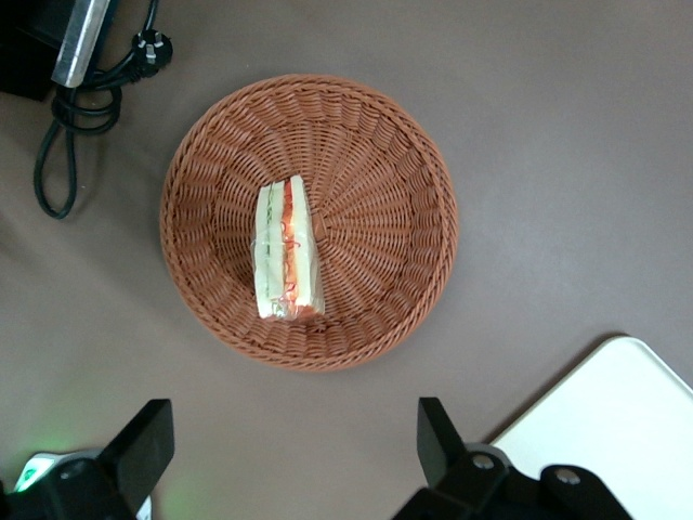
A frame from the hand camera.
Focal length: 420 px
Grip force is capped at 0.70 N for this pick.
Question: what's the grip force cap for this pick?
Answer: The grip force is capped at 0.70 N.

Question: Along the viewing direction, how far away is the surface at (610, 290)?
Answer: about 47.1 cm

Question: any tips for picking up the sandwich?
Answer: Grip gently, don't squash it

Question: So how far away from us is the surface at (147, 144) in this picture?
Answer: about 45.1 cm

Question: What distance is the sandwich located at (286, 249) from the camera at?
Answer: about 37.8 cm

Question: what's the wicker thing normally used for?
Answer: It's normally used for holding or serving food and other small items.

Question: How far does the basket located at (380, 163) lie from the point of view of this shot?
Answer: about 43.9 cm

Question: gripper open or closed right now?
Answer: Open, jaws wide apart

